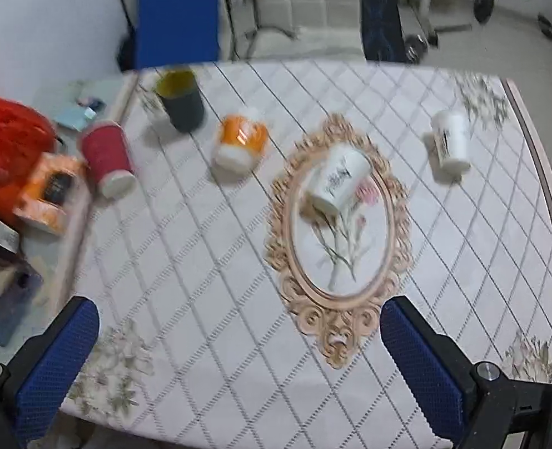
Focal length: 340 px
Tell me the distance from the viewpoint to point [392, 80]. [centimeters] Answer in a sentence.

Point [392, 80] has a depth from the camera of 61.2 centimeters.

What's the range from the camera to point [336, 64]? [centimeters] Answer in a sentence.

Point [336, 64] sits 63.6 centimeters from the camera.

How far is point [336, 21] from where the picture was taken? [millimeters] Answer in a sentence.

Looking through the camera, point [336, 21] is about 1119 millimeters away.

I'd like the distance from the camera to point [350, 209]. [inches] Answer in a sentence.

Point [350, 209] lies at roughly 19.9 inches from the camera.

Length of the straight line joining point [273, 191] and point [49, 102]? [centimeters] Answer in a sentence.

The Euclidean distance from point [273, 191] to point [49, 102] measures 61.9 centimeters.

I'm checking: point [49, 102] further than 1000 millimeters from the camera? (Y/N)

N

